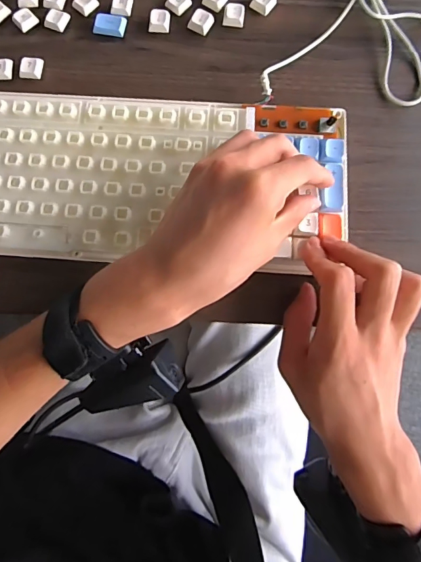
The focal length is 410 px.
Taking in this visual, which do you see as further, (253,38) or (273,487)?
(273,487)

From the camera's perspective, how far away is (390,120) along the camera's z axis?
336 millimetres

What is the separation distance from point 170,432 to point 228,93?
32.1 cm

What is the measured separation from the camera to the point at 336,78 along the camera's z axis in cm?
33.5

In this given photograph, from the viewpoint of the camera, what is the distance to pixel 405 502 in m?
0.30

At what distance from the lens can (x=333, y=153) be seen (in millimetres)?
297

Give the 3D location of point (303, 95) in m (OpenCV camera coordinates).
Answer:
(0.080, -0.162, 0.332)

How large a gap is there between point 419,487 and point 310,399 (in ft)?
0.29

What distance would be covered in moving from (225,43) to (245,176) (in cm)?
18.5

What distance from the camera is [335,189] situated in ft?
0.97

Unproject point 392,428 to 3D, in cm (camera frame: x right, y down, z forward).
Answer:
(11.9, 9.1, 30.8)

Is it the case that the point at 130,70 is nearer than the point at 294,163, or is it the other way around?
the point at 294,163

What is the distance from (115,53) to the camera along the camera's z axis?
321 millimetres

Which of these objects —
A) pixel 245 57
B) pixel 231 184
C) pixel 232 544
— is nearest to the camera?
pixel 231 184

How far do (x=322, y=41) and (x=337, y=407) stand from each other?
0.934ft

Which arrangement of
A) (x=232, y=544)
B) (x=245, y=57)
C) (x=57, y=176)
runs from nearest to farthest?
1. (x=57, y=176)
2. (x=245, y=57)
3. (x=232, y=544)

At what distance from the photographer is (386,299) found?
10.54 inches

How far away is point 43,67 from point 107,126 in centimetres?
9.3

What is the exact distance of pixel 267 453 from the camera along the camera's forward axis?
0.43m

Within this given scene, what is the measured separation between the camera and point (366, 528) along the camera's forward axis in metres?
0.32

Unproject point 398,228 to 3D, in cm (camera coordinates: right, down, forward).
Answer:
(15.0, -4.7, 33.7)

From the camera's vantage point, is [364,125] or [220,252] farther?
[364,125]

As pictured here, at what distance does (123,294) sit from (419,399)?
1.06 meters
